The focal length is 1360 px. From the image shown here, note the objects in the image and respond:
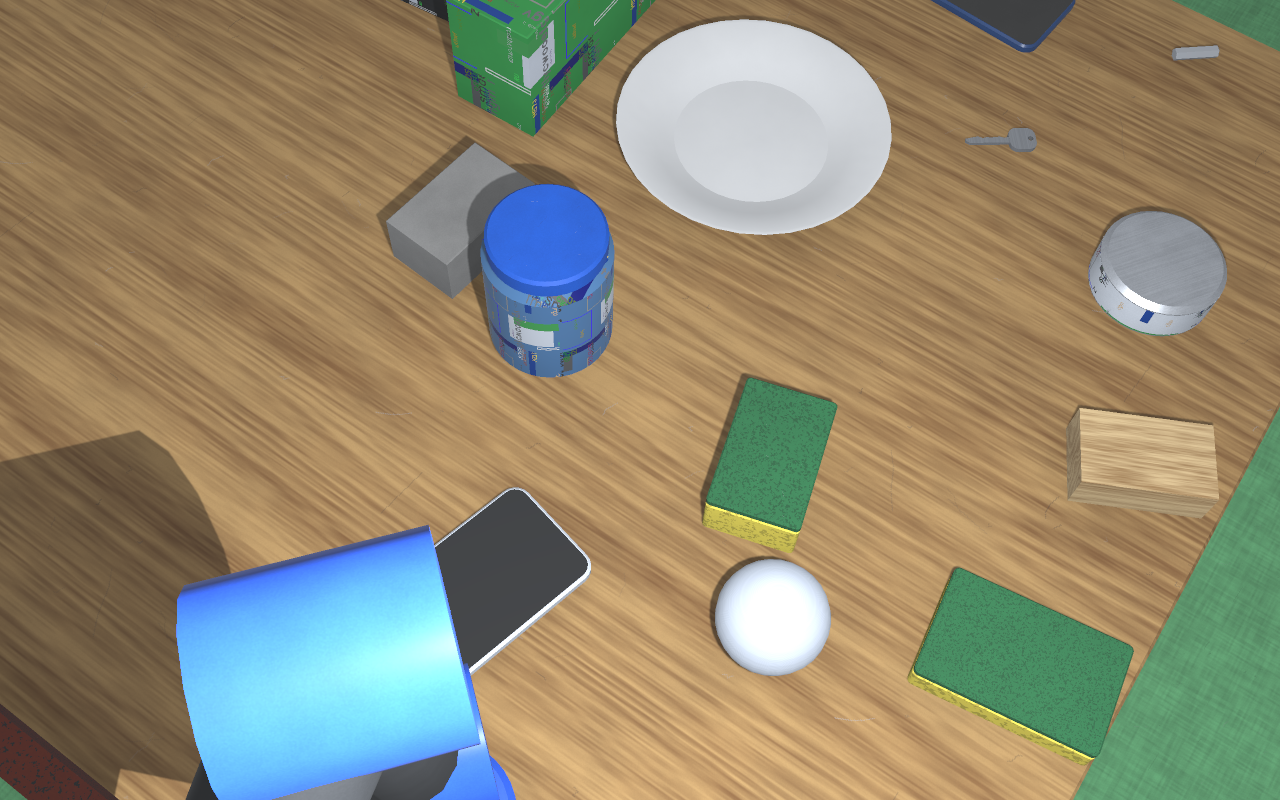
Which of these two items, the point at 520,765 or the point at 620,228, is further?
the point at 620,228

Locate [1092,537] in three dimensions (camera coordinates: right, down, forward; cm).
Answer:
(28.4, 8.6, 85.1)

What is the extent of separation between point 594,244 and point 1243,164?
20.22 inches

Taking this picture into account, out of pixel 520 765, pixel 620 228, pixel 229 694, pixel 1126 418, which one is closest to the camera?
pixel 229 694

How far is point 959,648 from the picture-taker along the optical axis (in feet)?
2.586

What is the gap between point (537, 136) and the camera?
991mm

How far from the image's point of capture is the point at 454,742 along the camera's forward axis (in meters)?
0.377

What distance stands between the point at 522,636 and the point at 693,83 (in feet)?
1.447

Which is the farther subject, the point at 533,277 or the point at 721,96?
the point at 721,96

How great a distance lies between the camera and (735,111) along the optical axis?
1.003 m

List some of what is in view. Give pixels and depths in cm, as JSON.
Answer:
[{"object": "can", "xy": [1157, 273], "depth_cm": 90.7}]

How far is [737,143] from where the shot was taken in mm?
989

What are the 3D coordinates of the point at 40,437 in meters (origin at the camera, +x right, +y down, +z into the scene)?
(-0.381, 0.024, 0.862)

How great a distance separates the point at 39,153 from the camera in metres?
0.970

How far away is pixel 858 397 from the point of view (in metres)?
0.895

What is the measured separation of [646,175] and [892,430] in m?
0.248

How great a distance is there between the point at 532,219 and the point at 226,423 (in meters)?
0.241

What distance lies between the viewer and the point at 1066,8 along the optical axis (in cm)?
105.8
